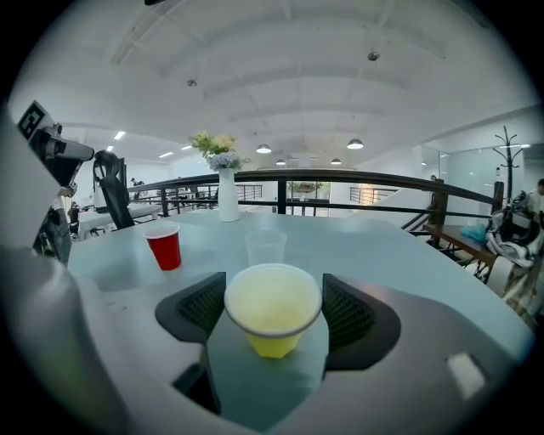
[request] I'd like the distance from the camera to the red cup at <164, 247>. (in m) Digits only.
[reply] 0.20
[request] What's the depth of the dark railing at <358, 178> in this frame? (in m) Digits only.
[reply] 0.74
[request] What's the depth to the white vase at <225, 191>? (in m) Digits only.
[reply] 0.55
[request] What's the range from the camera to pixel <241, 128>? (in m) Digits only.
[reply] 4.74
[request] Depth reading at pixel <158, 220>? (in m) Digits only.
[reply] 0.56
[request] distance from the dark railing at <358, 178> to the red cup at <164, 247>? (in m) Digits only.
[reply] 0.98
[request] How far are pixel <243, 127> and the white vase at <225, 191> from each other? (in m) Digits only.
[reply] 5.37
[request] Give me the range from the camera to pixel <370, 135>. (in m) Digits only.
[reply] 3.84
